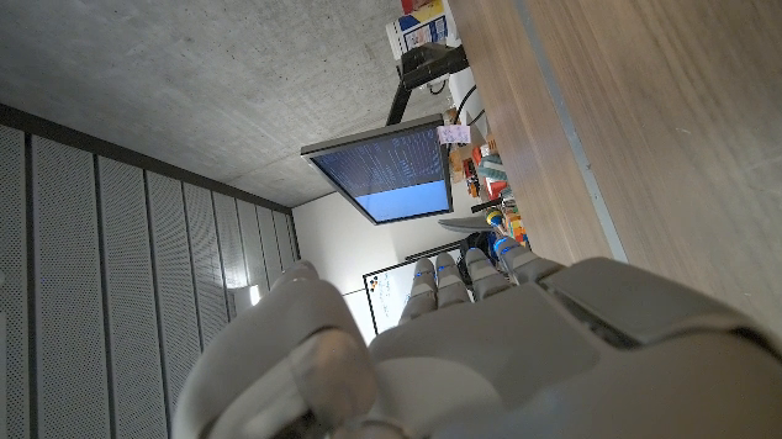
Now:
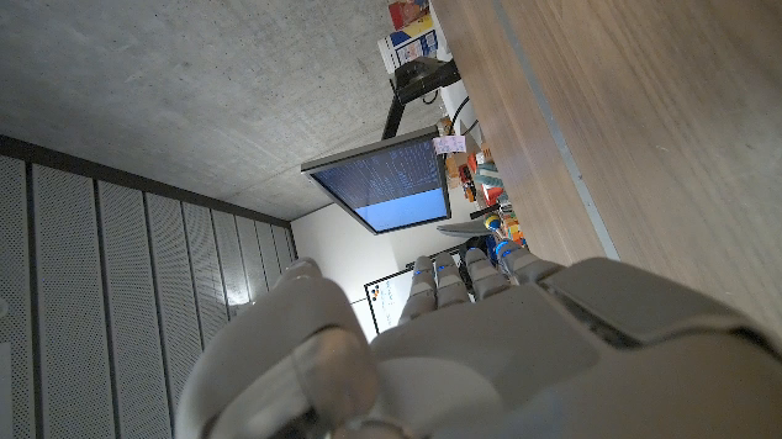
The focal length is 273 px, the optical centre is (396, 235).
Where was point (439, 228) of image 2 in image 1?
[440, 222]
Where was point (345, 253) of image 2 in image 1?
[345, 243]
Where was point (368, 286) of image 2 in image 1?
[366, 277]
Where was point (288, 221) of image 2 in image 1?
[289, 207]
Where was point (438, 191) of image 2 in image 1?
[440, 183]
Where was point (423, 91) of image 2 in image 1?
[430, 77]
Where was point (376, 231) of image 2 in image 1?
[377, 221]
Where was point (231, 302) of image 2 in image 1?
[229, 285]
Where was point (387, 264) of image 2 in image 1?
[387, 256]
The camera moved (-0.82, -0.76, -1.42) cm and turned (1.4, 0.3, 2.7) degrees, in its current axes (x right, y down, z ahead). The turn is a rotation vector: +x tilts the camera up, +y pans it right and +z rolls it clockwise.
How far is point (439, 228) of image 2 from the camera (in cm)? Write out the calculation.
Match in image 1: (440, 222)
Lens distortion: small
With the camera's turn undone = (440, 222) rotated by (-1.4, -0.3, -2.7) degrees = (438, 227)
Shift in x = 438 − 439 = -1 px, too small to triangulate
Estimated depth ≈ 140.4 cm
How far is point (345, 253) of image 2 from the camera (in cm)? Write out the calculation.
Match in image 1: (345, 243)
Lens distortion: small
With the camera's turn undone = (345, 243) rotated by (-1.4, -0.3, -2.7) degrees = (344, 252)
Shift in x = 344 − 345 = -1 px, too small to triangulate
Estimated depth ≈ 264.4 cm
